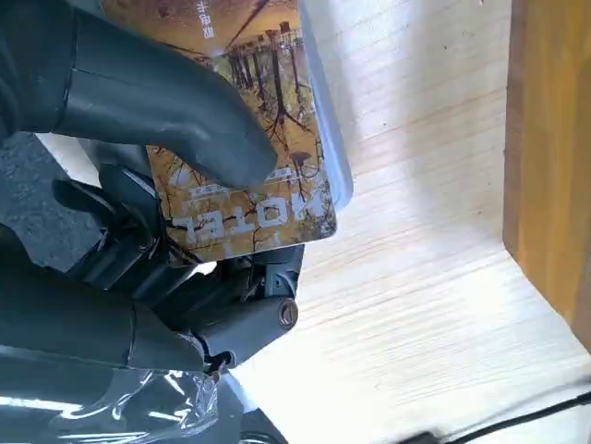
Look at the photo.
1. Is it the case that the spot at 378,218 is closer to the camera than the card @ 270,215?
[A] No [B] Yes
A
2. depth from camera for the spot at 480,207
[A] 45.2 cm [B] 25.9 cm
B
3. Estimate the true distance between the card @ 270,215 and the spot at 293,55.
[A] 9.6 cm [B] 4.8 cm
B
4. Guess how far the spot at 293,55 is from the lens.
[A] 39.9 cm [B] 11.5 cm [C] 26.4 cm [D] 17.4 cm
B
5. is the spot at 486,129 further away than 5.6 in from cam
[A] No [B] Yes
B
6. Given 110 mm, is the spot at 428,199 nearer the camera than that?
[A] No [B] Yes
A
